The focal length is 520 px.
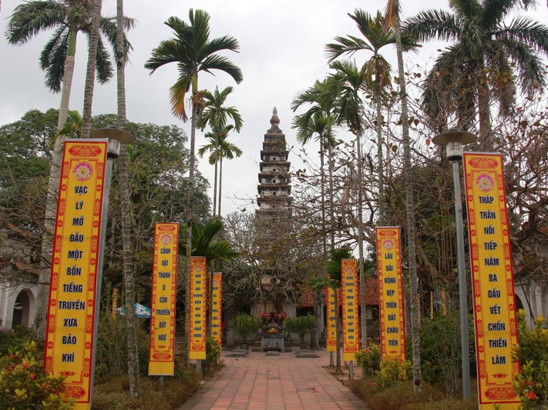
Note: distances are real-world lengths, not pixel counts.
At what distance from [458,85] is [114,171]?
28.3ft

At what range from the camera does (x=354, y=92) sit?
12.7 m

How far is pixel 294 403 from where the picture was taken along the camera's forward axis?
949 centimetres

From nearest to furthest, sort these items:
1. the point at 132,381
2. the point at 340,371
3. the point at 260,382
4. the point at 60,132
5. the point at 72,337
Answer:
1. the point at 72,337
2. the point at 132,381
3. the point at 60,132
4. the point at 260,382
5. the point at 340,371

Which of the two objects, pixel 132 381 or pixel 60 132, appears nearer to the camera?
pixel 132 381

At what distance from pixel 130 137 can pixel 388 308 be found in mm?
5822

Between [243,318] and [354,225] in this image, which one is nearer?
[354,225]

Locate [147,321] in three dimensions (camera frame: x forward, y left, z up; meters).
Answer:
(26.02, 6.30, -5.85)

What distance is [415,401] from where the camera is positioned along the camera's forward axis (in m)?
7.30

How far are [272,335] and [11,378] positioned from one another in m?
20.9

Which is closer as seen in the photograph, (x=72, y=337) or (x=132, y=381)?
(x=72, y=337)

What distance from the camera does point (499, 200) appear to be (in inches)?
248

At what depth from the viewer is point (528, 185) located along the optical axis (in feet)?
32.0

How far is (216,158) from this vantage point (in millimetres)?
21063

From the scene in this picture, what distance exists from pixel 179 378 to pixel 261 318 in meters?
16.7

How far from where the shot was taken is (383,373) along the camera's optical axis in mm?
8984

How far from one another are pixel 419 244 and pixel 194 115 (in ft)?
21.4

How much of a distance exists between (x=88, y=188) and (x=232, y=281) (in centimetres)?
2371

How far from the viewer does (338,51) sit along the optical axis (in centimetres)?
1045

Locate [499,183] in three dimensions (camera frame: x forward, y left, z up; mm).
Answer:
(6368, -2782, 266)

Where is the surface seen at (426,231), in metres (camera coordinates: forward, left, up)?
(12.87, -3.79, -0.67)

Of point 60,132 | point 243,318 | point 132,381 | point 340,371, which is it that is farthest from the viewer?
point 243,318

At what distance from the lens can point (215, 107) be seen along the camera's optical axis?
715 inches
